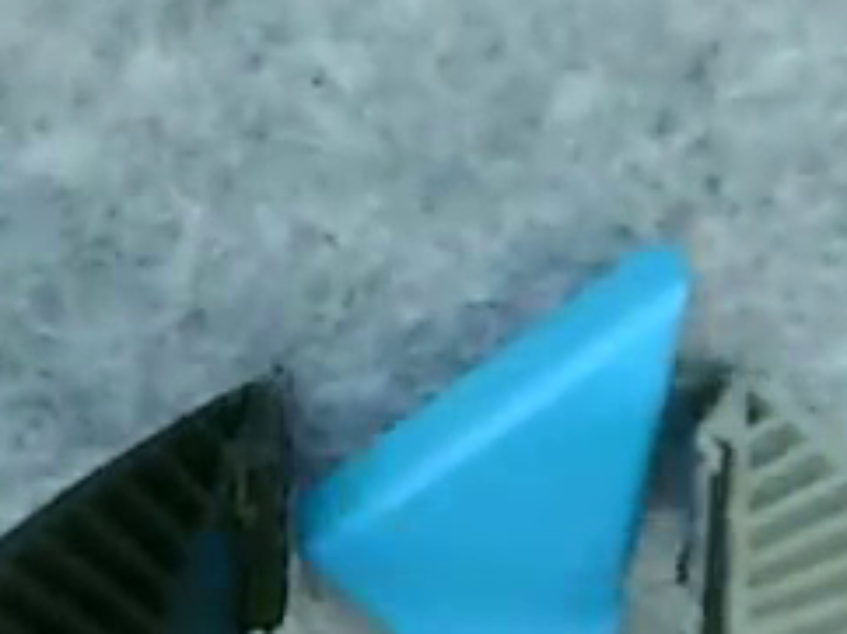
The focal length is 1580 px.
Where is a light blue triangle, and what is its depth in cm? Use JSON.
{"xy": [474, 530], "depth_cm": 11.4}
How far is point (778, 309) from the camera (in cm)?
11.5
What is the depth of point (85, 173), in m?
0.111
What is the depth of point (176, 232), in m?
0.113
